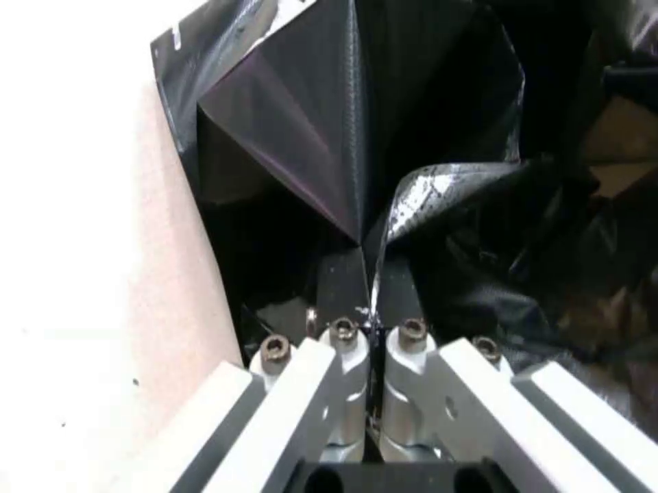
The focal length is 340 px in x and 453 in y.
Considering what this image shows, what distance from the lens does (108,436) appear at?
7.89 inches

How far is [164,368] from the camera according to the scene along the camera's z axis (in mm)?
218

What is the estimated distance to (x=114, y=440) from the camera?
0.20 meters
